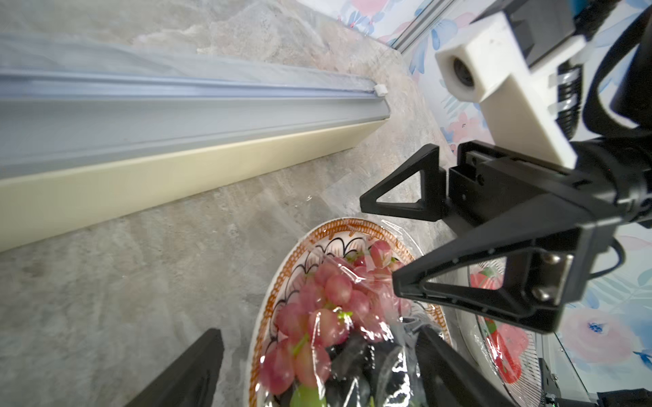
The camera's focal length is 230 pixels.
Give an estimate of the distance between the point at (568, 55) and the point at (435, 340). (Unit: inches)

5 inches

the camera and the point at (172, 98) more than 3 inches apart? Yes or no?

yes

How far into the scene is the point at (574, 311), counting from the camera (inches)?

23 inches

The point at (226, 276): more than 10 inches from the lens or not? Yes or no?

no

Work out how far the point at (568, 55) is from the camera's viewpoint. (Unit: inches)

4 inches

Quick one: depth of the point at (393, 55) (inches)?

22 inches

